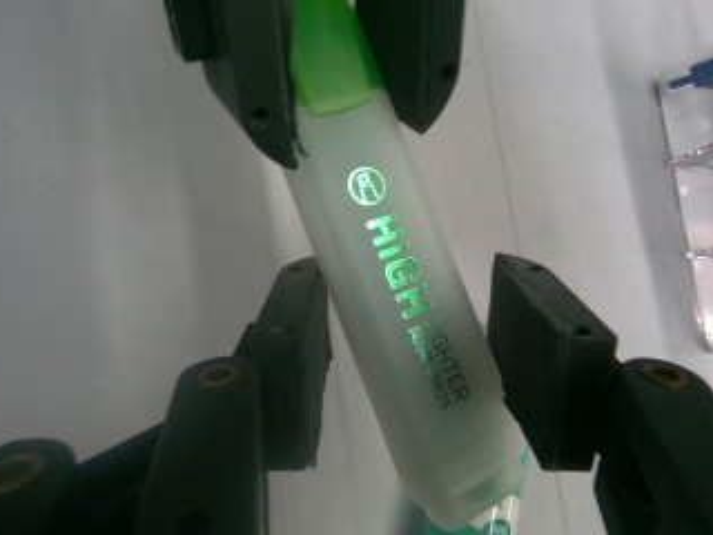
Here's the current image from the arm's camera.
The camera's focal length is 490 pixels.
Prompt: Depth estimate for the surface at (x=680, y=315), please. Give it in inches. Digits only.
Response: 7.9

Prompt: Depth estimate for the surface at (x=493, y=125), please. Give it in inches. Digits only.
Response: 7.3

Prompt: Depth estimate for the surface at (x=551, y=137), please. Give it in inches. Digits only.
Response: 7.6

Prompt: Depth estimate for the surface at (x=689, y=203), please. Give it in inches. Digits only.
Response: 8.3

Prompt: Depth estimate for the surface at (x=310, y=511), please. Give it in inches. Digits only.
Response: 5.5

